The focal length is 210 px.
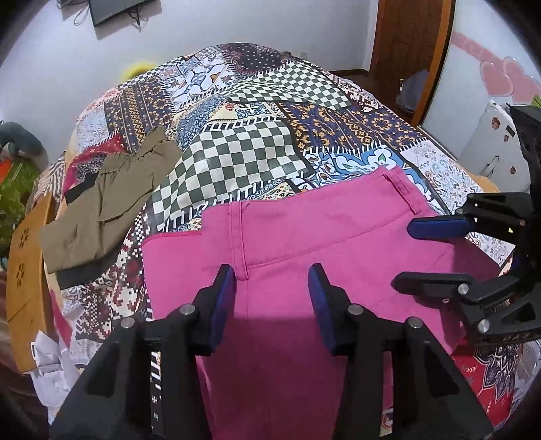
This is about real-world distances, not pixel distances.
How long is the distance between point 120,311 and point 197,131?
27.9 centimetres

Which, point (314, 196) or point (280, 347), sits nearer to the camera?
point (280, 347)

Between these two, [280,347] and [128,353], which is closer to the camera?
[128,353]

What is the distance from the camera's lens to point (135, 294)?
181 mm

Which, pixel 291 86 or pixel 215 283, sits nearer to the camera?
pixel 215 283

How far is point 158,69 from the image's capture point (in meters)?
0.469

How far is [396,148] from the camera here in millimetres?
295

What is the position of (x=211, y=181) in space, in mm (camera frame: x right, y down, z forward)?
(-66, -41, 220)

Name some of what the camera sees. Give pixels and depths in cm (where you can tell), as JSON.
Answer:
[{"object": "pink pants", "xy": [304, 257], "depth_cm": 12.9}, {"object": "white wall", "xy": [50, 68]}, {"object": "olive garment", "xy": [108, 200], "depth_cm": 26.7}]

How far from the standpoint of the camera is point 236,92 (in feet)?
0.970

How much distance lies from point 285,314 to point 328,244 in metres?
0.055

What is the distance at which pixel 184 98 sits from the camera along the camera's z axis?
43.4cm

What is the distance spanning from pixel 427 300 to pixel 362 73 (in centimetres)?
249.4

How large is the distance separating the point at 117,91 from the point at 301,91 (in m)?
0.554

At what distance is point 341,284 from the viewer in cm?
11.9

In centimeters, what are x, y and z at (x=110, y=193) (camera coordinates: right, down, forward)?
(-27.4, -4.3, 27.3)

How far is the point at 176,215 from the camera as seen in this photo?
209 mm

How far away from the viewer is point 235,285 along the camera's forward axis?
11.6 cm
